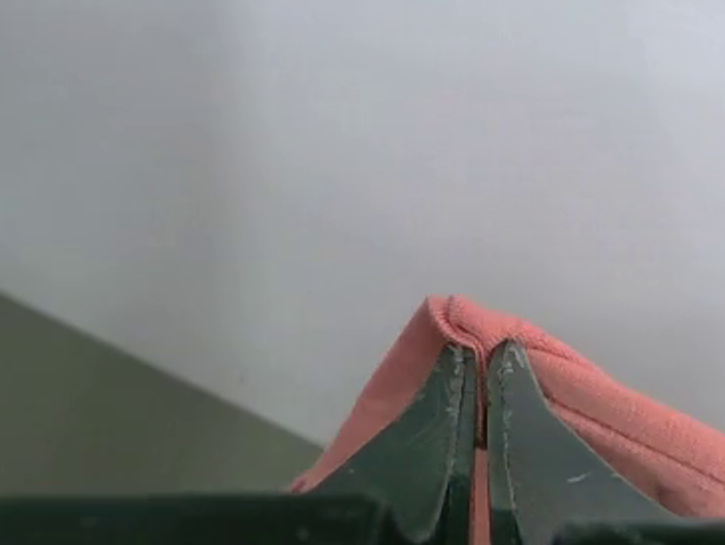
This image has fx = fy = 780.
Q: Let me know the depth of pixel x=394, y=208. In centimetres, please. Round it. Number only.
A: 64
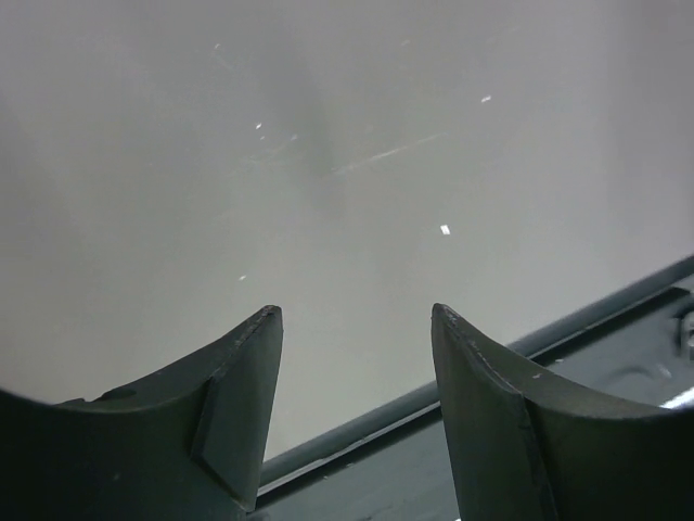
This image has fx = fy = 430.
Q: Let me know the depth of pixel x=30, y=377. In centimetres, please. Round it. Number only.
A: 25
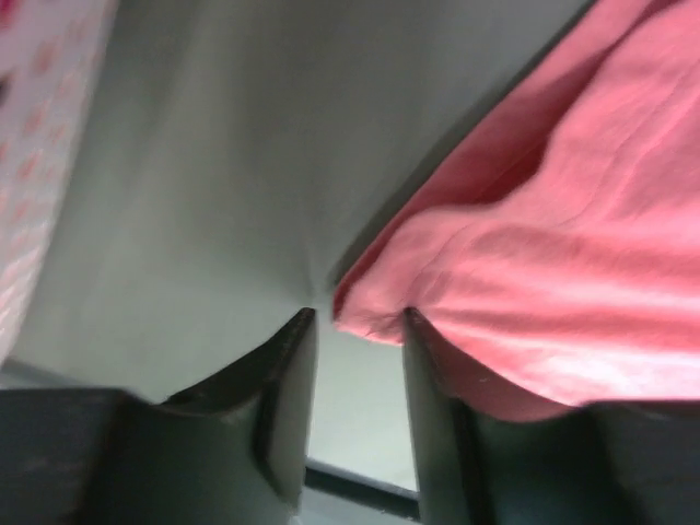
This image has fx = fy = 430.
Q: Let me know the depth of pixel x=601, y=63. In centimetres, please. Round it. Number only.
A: 9
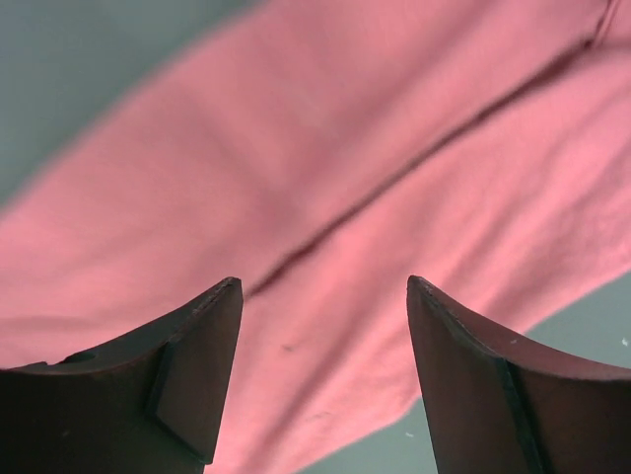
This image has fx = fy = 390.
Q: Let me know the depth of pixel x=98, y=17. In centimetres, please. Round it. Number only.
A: 17
